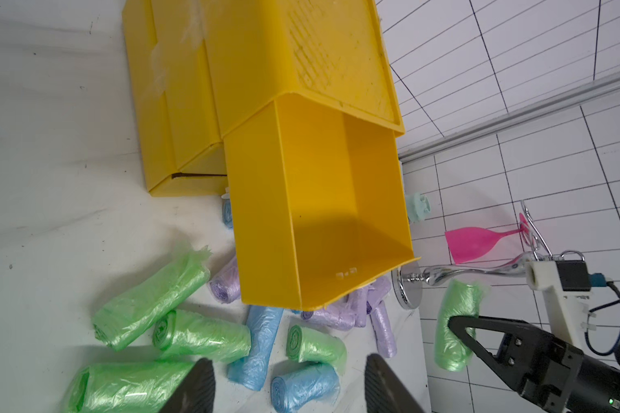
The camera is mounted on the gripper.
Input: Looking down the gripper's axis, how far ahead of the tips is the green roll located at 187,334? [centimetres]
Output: 13.0 cm.
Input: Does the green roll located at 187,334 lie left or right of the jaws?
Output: Left.
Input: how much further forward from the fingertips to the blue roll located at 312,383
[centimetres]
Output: 17.7 cm.
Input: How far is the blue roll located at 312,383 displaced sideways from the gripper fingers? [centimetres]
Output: 4.2 cm right.
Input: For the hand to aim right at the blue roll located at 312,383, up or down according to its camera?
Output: Down.
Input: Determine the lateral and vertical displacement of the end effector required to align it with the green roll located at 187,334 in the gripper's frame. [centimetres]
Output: 9.5 cm left, 13.9 cm down.
